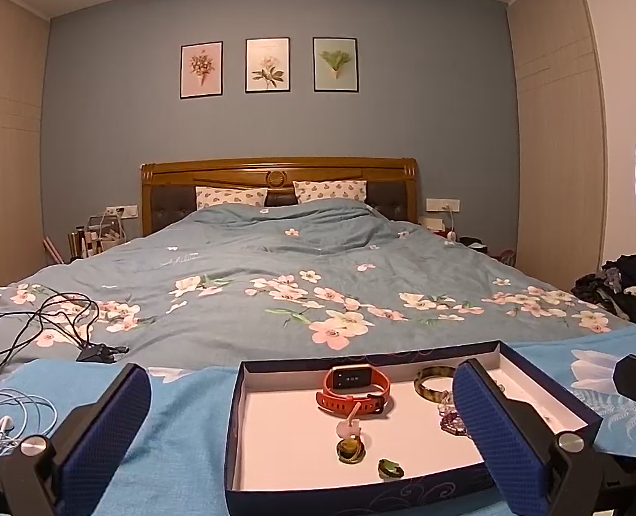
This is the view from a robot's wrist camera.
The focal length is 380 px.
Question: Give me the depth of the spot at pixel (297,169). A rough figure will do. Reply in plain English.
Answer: The spot at pixel (297,169) sits about 8 feet away.

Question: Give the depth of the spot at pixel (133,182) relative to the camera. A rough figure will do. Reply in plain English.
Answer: Estimated at 8 feet.

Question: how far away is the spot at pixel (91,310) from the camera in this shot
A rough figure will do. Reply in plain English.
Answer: Estimated at 3 feet.

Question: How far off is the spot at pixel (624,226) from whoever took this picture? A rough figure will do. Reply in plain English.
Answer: 5 feet or so.

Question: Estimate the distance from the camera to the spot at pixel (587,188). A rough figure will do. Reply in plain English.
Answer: It's 6 feet away.

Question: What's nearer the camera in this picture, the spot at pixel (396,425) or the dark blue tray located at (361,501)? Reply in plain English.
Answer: The dark blue tray located at (361,501) is the nearer one.

